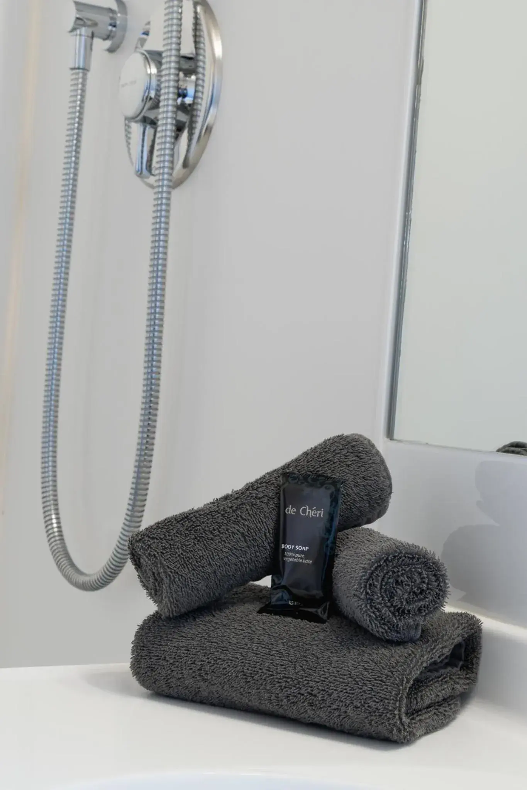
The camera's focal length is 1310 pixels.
330 mm wide hole, the towel stack pass or not
Write 1 for yes and 0 for no.
1

How wide is the black soap packet from the gripper's point of view?
About 36 mm across.

I'd like to know the distance between the gray washcloth at (311, 667) and the black soap packet at (304, 547).
87 mm

